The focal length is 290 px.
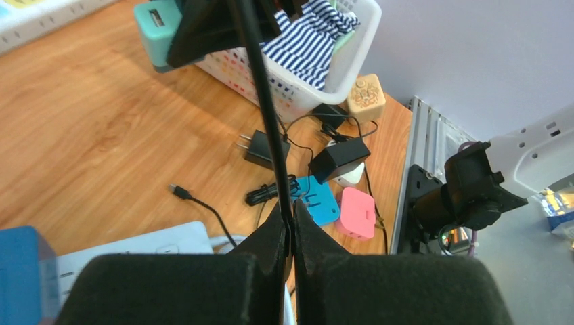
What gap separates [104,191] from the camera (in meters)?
0.282

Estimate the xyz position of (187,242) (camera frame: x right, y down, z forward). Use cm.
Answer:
(-9.5, 6.9, 26.4)

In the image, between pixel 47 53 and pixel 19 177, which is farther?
pixel 47 53

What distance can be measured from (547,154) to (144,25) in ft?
1.227

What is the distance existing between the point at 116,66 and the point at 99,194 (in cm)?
17.2

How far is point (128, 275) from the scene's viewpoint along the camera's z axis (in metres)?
0.033

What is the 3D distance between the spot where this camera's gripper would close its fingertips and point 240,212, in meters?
0.197

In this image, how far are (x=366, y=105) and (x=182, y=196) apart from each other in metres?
0.295

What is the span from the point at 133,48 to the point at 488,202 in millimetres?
483

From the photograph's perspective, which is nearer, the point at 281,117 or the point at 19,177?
the point at 19,177

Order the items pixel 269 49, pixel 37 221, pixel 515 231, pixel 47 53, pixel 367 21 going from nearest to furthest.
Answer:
pixel 37 221
pixel 47 53
pixel 269 49
pixel 367 21
pixel 515 231

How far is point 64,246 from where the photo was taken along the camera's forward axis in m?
0.247

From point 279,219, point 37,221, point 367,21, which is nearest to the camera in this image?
point 279,219

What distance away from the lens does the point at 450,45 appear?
1.840 ft

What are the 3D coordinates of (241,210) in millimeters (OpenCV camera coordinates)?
(-58, 52, 335)

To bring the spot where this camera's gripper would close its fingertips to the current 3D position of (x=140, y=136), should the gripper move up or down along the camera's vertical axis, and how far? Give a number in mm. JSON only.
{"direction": "up", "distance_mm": 51}

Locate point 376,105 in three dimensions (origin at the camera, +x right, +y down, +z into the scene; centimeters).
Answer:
(12.8, -9.1, 44.4)

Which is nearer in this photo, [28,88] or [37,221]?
[37,221]

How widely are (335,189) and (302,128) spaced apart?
10.6 centimetres

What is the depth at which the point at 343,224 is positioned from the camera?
36.9 cm

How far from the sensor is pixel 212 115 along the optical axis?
1.259 ft

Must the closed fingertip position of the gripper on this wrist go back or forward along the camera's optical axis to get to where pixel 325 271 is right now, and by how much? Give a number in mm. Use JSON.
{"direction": "back", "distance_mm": 115}

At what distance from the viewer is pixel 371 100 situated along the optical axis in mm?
446

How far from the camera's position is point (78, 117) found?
0.305 meters

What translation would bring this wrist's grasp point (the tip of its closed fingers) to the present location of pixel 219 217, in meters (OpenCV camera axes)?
(-0.079, 0.038, 0.170)

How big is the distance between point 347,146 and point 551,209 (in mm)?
590

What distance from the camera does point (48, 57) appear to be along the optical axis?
323 mm
